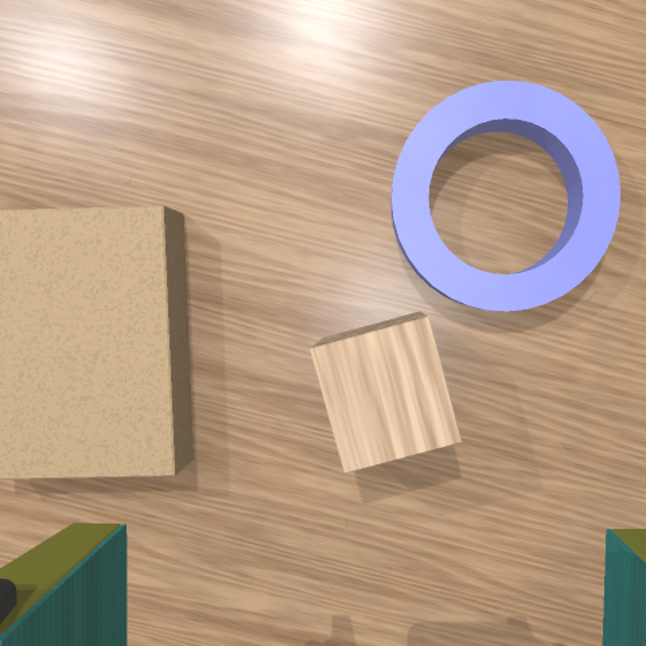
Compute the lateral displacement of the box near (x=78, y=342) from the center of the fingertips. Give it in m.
left by 0.142 m
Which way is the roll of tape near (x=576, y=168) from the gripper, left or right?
right
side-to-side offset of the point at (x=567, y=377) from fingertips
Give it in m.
right by 0.107 m
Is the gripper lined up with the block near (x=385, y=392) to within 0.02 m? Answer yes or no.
yes
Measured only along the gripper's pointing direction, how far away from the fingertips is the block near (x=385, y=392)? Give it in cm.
16.6 cm
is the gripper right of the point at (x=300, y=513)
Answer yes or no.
yes
